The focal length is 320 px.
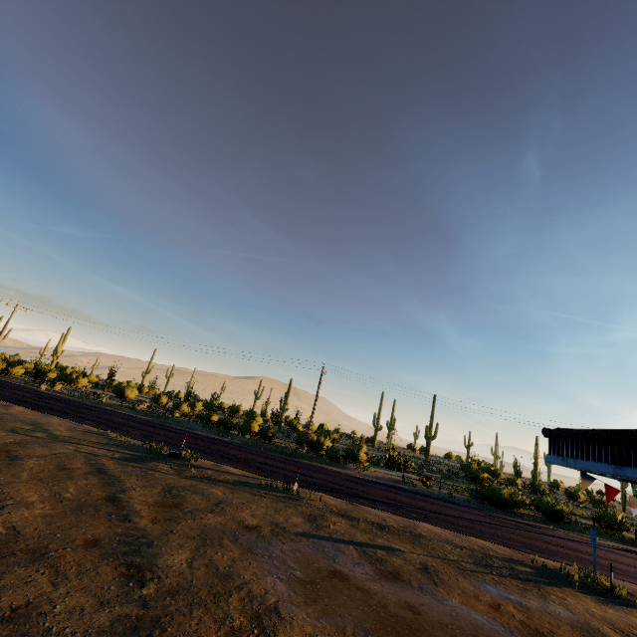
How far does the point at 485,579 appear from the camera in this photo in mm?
10125

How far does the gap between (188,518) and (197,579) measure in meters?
3.24

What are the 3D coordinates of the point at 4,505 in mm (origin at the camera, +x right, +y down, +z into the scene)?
(-7818, 4646, 7930)

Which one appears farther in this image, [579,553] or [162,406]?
[162,406]

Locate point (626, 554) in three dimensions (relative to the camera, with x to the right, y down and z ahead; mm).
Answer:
(17334, 13301, 17922)

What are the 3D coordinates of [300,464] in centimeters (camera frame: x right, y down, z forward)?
(-131, 1036, 2262)

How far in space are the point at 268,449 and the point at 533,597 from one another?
20474 millimetres

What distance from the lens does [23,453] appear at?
474 inches

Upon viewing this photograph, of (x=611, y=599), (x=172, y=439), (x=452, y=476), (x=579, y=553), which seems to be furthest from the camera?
(x=452, y=476)

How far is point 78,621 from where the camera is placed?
195 inches

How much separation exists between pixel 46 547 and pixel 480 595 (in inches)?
432

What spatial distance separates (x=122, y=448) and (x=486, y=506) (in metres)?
24.8

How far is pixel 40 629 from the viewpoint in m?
4.66

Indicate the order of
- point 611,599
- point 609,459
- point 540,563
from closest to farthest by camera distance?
point 609,459
point 611,599
point 540,563

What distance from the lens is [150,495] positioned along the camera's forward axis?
1082 centimetres

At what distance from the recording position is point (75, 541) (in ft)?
23.4

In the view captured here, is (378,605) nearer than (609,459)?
No

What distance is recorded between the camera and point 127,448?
15984 mm

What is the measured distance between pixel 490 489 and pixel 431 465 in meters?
21.8

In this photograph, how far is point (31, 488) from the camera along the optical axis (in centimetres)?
924

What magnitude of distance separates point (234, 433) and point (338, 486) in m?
16.3

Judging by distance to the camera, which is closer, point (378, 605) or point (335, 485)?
point (378, 605)

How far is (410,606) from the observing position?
764cm
